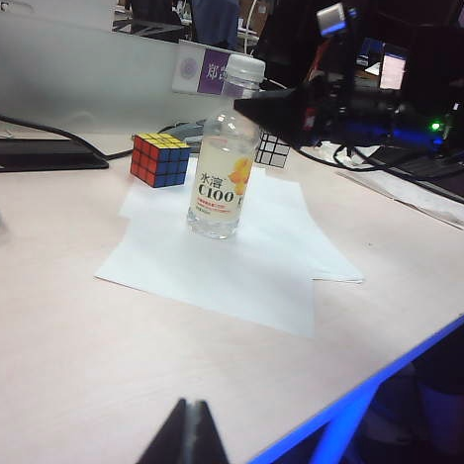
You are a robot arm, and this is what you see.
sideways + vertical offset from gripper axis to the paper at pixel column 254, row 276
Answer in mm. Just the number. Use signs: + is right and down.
+26, +197
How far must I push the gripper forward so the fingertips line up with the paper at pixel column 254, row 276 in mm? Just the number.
328
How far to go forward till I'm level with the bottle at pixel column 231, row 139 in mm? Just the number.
398
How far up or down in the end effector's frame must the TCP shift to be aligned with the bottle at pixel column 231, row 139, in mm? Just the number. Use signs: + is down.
+70
